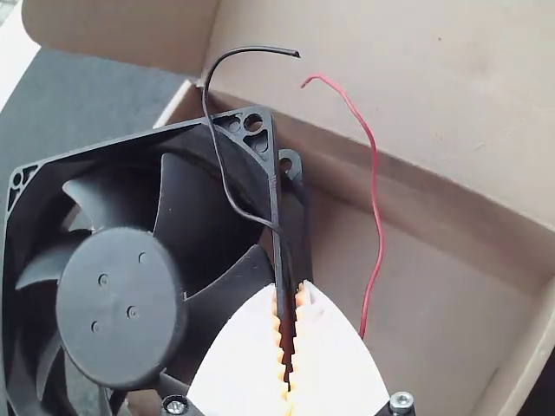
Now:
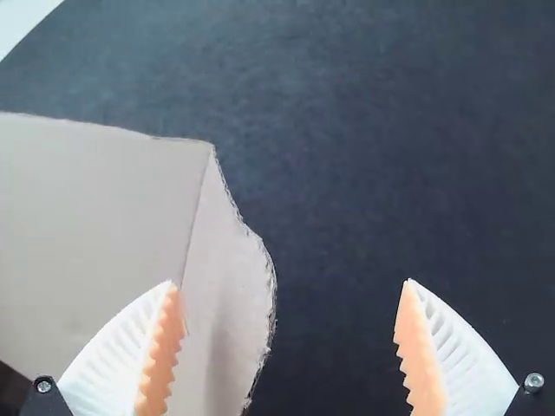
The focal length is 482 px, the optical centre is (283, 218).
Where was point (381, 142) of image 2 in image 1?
out of view
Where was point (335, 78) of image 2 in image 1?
out of view
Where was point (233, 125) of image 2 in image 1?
out of view
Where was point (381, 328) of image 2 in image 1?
out of view
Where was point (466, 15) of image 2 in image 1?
out of view
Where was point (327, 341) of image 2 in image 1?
out of view
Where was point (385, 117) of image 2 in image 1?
out of view
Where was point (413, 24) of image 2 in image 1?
out of view
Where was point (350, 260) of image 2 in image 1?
out of view
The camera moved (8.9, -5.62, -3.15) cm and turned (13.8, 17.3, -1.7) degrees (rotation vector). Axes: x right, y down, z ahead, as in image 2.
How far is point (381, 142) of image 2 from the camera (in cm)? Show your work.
Same point in image 1: out of view, so can't triangulate
Depth ≈ 39.2 cm
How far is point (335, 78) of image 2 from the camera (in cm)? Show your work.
Same point in image 1: out of view, so can't triangulate
Depth ≈ 44.7 cm
